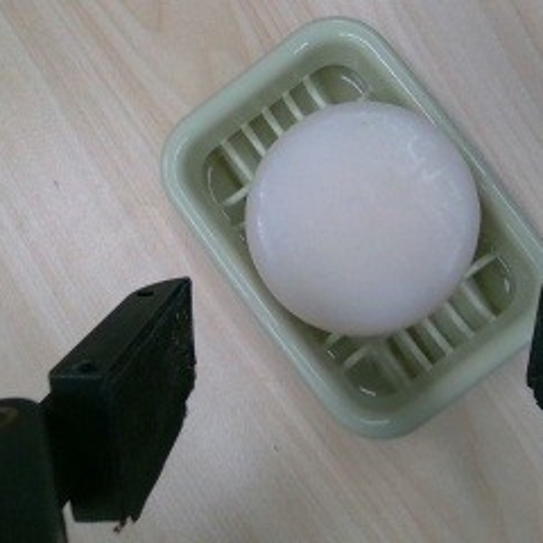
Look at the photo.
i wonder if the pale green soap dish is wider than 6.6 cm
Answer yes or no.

Yes

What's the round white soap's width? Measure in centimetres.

6.2 cm

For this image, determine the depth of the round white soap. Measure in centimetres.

13.0 cm

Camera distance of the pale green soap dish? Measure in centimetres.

16.7 cm

